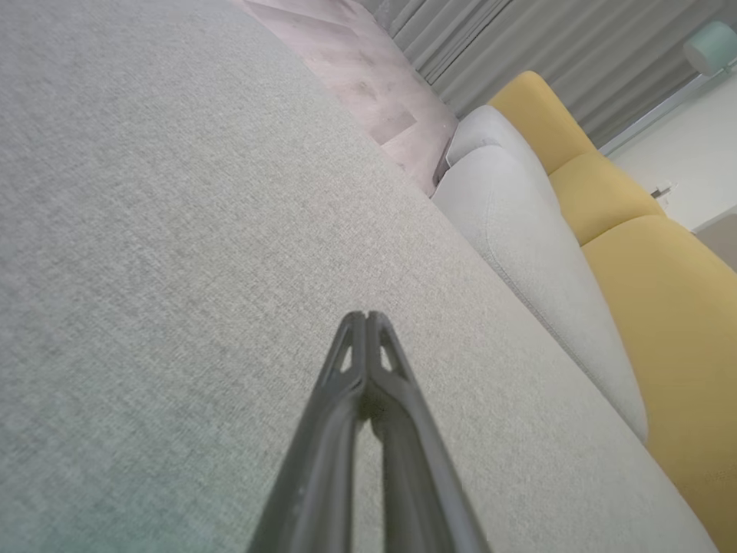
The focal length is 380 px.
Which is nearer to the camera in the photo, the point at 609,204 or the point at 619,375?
the point at 619,375

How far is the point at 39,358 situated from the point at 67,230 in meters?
0.047

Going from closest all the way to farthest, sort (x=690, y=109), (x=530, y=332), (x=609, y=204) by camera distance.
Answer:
(x=530, y=332) → (x=609, y=204) → (x=690, y=109)

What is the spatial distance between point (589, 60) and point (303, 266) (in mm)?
3711

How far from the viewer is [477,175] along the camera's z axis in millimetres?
1086

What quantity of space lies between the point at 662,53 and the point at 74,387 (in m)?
3.956

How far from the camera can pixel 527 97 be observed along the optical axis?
253.1cm

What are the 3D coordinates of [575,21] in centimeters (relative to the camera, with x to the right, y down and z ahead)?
(158.1, -195.4, 288.9)

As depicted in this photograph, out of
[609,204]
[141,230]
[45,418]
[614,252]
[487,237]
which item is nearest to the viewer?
[45,418]

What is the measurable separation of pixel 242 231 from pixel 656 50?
3854 mm

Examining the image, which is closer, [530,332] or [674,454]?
[530,332]

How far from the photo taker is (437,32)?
10.357 feet

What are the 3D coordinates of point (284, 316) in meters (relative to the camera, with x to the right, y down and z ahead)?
(-0.038, 0.018, 0.169)

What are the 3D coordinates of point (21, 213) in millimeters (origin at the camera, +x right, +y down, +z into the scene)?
(-116, -21, 121)

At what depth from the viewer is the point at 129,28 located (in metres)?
0.215

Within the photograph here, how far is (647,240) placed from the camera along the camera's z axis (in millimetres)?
1309

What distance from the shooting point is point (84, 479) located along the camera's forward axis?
0.323 feet

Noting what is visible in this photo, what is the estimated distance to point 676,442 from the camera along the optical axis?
72.2cm

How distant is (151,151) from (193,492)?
0.144 meters

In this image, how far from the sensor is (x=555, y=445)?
26.9 centimetres

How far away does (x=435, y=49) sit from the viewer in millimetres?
3213

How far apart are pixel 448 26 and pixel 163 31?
11.563ft

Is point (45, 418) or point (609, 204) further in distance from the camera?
point (609, 204)
